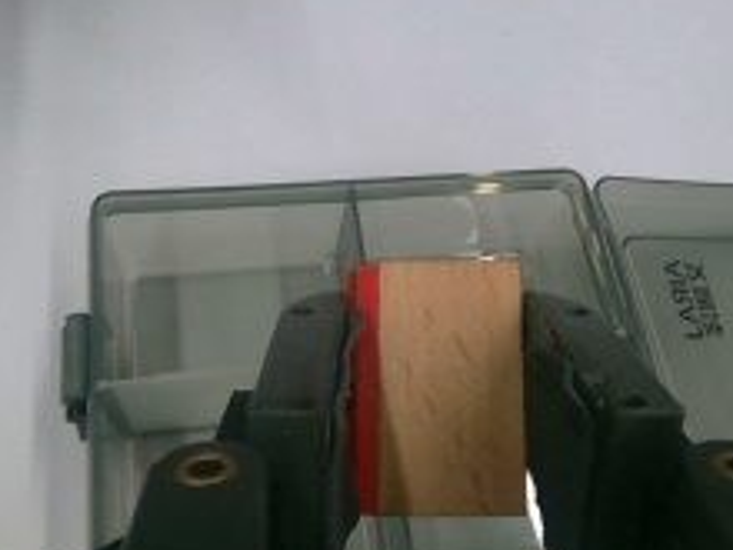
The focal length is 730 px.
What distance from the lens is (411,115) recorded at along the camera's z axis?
258mm

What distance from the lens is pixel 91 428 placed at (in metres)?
0.16

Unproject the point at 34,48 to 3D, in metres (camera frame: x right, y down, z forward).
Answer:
(-0.112, -0.077, 0.249)

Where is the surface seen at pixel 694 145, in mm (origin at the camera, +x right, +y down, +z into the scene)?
(122, -48, 269)

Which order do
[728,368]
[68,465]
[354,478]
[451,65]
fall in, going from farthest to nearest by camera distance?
[451,65], [728,368], [68,465], [354,478]

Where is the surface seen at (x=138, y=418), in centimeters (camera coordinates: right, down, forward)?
(-5.6, 3.5, 17.7)

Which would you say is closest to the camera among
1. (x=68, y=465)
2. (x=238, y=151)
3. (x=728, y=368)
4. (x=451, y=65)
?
(x=68, y=465)

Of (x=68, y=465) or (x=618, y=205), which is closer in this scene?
(x=68, y=465)

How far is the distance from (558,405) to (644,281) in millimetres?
151

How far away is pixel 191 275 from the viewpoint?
21.7 cm

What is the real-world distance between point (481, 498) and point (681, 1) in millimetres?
285

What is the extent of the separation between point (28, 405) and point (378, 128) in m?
0.14

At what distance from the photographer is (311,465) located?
67mm

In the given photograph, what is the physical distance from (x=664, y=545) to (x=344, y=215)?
13.7 centimetres

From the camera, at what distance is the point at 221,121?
0.24 m

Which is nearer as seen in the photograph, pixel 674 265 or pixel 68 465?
pixel 68 465

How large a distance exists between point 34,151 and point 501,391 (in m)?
0.20

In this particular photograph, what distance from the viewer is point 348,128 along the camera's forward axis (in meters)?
0.25

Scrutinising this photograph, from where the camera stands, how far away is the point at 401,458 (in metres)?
0.08

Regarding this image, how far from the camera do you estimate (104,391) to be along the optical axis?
0.16 meters

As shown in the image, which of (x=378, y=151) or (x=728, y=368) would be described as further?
(x=378, y=151)

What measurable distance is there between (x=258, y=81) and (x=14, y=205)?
9.0 centimetres

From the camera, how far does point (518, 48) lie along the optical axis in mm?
279
